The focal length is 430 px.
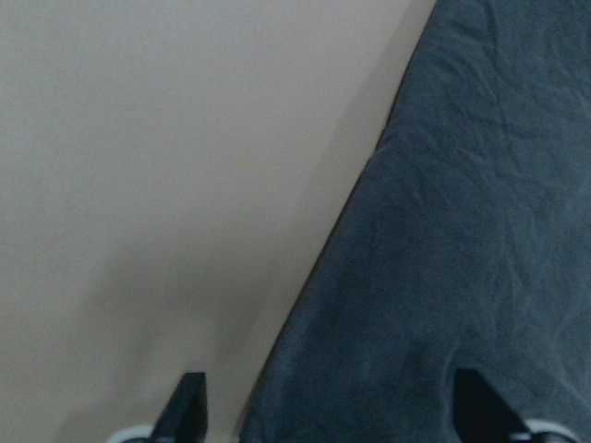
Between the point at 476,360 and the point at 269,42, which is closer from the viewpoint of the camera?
the point at 269,42

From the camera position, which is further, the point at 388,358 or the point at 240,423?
the point at 388,358

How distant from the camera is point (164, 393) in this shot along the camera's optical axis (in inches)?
5.93

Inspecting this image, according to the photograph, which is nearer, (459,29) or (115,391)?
(115,391)

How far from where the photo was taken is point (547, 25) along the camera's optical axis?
0.262 m

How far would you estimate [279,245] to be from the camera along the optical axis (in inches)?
6.72

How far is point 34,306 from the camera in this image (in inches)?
5.22

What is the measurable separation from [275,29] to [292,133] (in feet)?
0.145

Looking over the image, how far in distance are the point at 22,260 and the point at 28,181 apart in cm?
2.4

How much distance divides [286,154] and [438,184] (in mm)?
84

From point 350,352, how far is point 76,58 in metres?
0.152

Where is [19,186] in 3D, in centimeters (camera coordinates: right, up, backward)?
(-8.4, 1.1, -13.0)

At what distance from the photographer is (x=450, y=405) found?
212 mm

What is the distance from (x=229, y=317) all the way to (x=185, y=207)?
45mm

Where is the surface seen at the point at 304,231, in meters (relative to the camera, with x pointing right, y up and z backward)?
(0.003, -0.003, -0.175)

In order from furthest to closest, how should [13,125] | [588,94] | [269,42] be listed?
[588,94] → [269,42] → [13,125]

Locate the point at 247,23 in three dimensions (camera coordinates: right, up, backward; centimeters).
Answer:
(-1.9, 8.0, -17.1)

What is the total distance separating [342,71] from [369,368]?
0.132 meters

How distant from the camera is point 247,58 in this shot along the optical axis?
17.1cm

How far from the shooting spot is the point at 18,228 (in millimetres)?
130

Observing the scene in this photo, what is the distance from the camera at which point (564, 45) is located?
0.890 feet

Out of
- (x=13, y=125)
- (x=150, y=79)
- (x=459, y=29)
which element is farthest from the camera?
(x=459, y=29)

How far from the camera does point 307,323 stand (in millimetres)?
177
